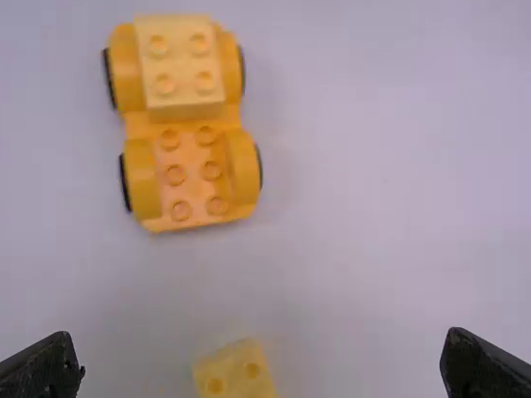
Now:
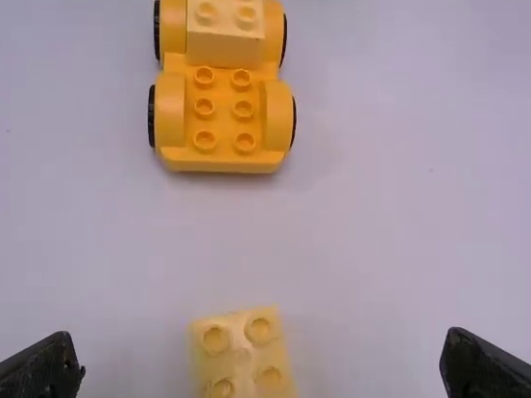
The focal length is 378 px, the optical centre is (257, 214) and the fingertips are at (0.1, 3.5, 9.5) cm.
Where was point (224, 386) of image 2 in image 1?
out of view
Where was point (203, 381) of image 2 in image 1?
out of view
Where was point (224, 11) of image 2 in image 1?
[181, 79]
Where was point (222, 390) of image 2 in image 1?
out of view
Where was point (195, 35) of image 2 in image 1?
[156, 109]
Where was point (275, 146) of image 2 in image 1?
[245, 200]
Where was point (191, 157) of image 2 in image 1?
[169, 226]
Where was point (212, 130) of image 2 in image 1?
[185, 197]
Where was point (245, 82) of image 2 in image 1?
[209, 139]
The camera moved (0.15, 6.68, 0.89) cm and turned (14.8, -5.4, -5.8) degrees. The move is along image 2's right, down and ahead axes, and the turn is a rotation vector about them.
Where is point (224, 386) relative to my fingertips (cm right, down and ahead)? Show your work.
Match in image 1: out of view, so can't triangulate
Estimated depth ≈ 12.4 cm
Right of the camera = (x − centre x) × depth / focal length = (224 − 257) × 12.4 / 378 = -1.1 cm
Down from the camera = (y − centre y) × depth / focal length = (386 − 214) × 12.4 / 378 = 5.6 cm
Offset = (right, down, depth) − fingertips = (-1.1, 5.6, 12.4) − (0.1, 3.5, 9.5) = (-1.2, 2.1, 2.9) cm
Between the fingers? no
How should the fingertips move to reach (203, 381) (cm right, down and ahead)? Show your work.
Match in image 1: out of view, so can't triangulate
Estimated depth ≈ 12.3 cm
Right of the camera = (x − centre x) × depth / focal length = (203 − 257) × 12.3 / 378 = -1.8 cm
Down from the camera = (y − centre y) × depth / focal length = (381 − 214) × 12.3 / 378 = 5.4 cm
Offset = (right, down, depth) − fingertips = (-1.8, 5.4, 12.3) − (0.1, 3.5, 9.5) = (-1.9, 1.9, 2.8) cm
Between the fingers? no
